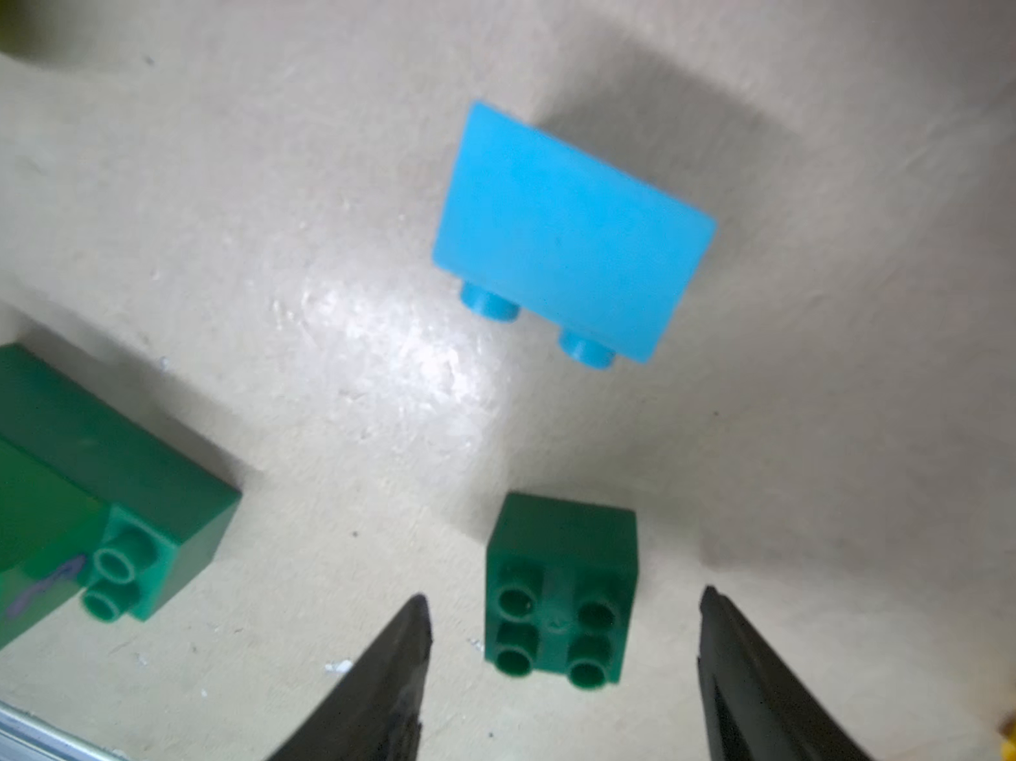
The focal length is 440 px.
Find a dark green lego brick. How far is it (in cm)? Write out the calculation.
Location: (563, 548)
Edges: (486, 580), (632, 603)
Apparent size = sqrt((632 - 486)^2 + (603 - 580)^2) = 148 px
Real size: about 3.1 cm
Distance = focal length * real size / apparent size = 440 * 3.1 / 148 = 9.2 cm
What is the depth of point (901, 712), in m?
0.120
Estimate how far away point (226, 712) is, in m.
0.153
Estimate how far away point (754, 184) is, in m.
0.079
